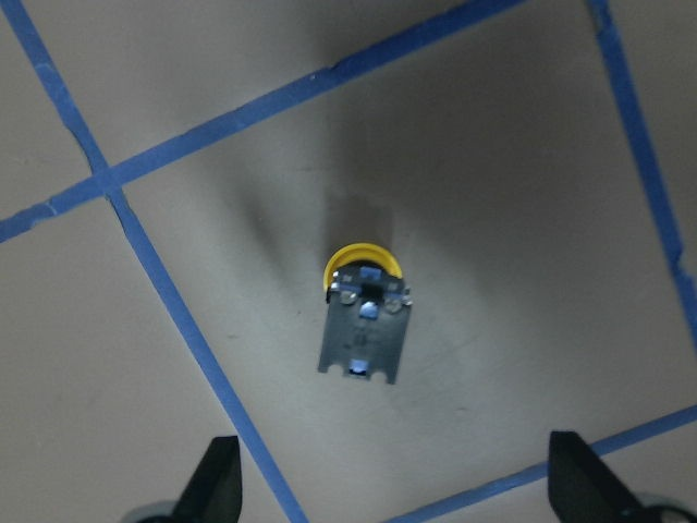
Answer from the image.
Tell me the distance between the camera and the spot at (323, 415). Roughly is fine. The camera sees the spot at (323, 415) at a depth of 26cm.
please estimate depth for the spot at (504, 263)
Roughly is fine. The distance between the camera and the spot at (504, 263) comes out to 24cm.
Quick one: depth of the spot at (550, 282)? Roughly is fine. The spot at (550, 282) has a depth from the camera of 24cm.
Please tell me whether the spot at (339, 277) or the spot at (472, 349) is farther from the camera. Depth comparison of the spot at (339, 277) and the spot at (472, 349): the farther is the spot at (472, 349).
Where along the depth axis is the spot at (357, 354), counting from the camera? Roughly is fine. The spot at (357, 354) lies at roughly 22cm from the camera.
Estimate the distance from the camera to the spot at (555, 227). Roughly is fine. From the lens, the spot at (555, 227) is about 24cm away.
